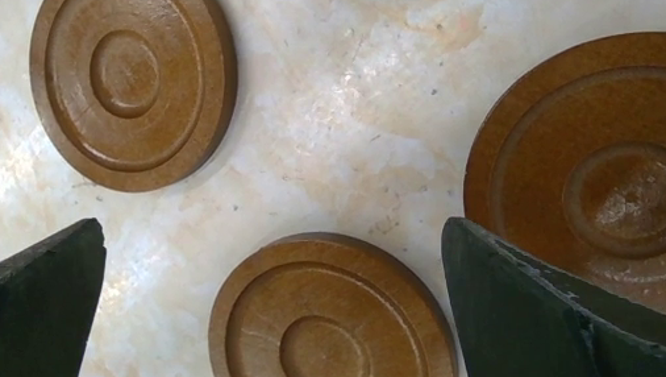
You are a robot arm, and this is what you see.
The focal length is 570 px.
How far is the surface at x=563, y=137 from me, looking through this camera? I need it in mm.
201
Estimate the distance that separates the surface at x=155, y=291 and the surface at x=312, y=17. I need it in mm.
154
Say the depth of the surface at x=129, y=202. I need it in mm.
276
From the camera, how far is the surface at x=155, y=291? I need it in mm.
281
